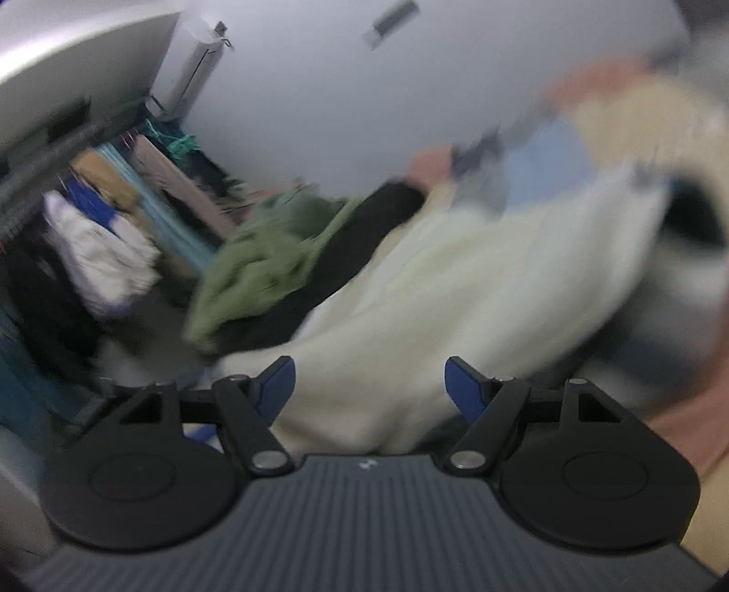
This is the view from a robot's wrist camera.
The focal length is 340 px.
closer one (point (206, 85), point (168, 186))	Point (168, 186)
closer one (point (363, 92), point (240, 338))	Point (240, 338)
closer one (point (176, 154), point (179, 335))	Point (176, 154)
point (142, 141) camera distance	1.5 meters
